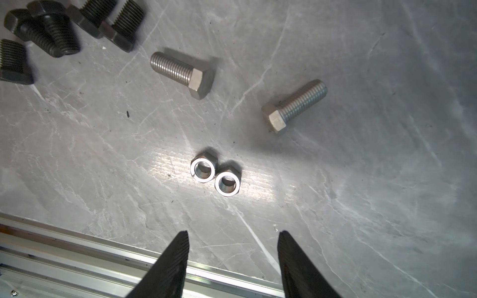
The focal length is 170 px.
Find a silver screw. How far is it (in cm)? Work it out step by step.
Pixel: (279, 114)
Endpoints: (267, 122), (321, 81)
Size in the image = sqrt((321 - 267)**2 + (122 - 81)**2) = 68 px
Real size ~ 5.1 cm
Distance = focal length * real size / size in the image = 170 * 5.1 / 68 = 12.7 cm
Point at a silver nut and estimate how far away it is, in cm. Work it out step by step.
Pixel: (227, 178)
Endpoints: (226, 196), (229, 166)
Size in the image = sqrt((229 - 226)**2 + (196 - 166)**2) = 30 px
Real size ~ 2.7 cm
Distance = focal length * real size / size in the image = 170 * 2.7 / 30 = 15.3 cm
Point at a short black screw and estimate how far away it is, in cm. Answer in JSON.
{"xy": [47, 10], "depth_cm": 13.1}
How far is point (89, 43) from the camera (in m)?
0.152
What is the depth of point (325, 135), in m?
0.148
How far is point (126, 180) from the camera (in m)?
0.181
